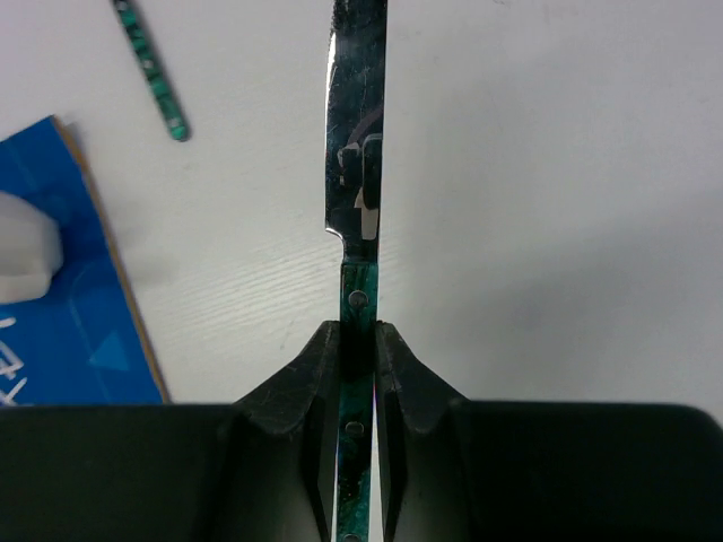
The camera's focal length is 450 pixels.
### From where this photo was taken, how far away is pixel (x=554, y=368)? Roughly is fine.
Pixel (x=554, y=368) has a depth from the camera of 27 cm.

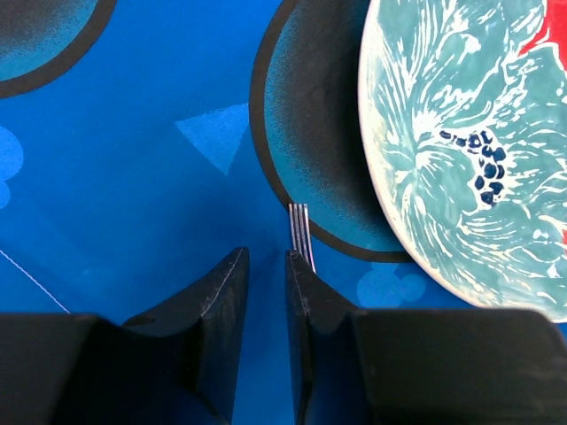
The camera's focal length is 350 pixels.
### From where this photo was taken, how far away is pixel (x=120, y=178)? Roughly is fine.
Pixel (x=120, y=178) has a depth from the camera of 15 cm.

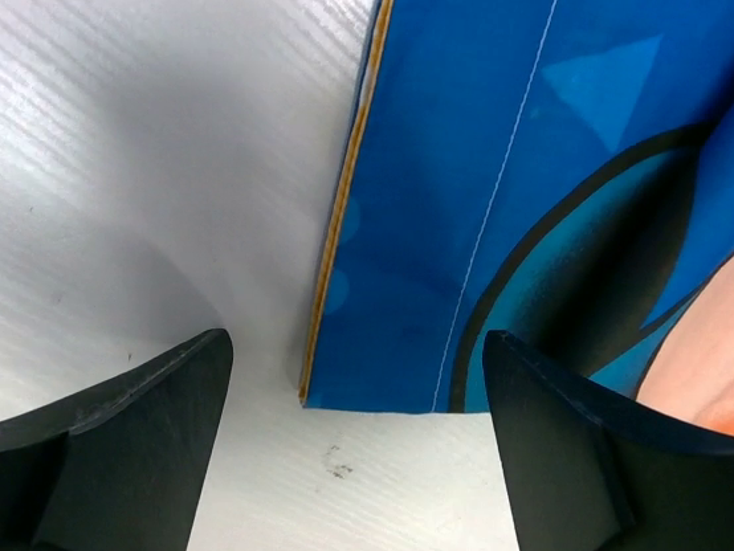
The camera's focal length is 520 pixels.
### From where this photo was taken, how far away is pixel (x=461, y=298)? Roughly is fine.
Pixel (x=461, y=298) has a depth from the camera of 16 cm.

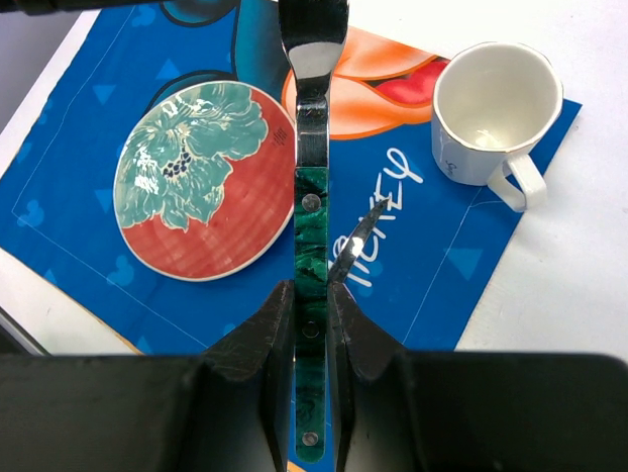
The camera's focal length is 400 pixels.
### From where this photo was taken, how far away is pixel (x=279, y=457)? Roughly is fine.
Pixel (x=279, y=457) has a depth from the camera of 9 cm.

